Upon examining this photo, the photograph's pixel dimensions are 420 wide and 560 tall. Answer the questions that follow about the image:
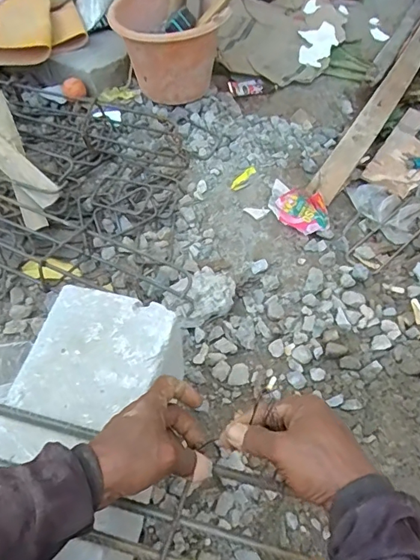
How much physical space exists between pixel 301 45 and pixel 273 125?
0.275 m

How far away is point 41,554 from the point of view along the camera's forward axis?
1.066ft

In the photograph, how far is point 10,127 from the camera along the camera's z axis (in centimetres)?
86.1

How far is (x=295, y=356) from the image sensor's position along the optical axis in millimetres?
727

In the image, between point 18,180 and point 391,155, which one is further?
point 391,155

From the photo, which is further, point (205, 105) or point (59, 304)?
point (205, 105)

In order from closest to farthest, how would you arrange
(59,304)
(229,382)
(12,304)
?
1. (59,304)
2. (229,382)
3. (12,304)

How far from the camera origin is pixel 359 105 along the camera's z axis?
106.5 centimetres

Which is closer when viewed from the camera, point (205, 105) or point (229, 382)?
point (229, 382)

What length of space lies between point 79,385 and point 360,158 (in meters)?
0.727

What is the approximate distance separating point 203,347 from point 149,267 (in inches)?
7.30

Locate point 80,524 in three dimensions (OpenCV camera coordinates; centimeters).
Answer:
(-9.2, 17.4, 33.3)

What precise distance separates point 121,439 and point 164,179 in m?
0.655

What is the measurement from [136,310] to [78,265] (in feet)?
0.980

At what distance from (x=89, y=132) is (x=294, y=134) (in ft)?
1.455

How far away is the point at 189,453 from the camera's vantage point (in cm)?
42.1

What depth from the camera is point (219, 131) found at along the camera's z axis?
99.7 cm

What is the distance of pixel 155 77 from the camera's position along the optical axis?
96.8cm

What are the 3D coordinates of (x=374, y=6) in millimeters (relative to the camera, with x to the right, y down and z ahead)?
(429, -714, 1199)

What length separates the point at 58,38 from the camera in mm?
1054

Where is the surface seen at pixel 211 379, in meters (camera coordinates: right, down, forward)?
(0.003, 0.153, 0.715)

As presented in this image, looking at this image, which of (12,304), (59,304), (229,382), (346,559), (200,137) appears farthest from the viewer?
(200,137)

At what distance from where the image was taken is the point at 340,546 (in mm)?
299
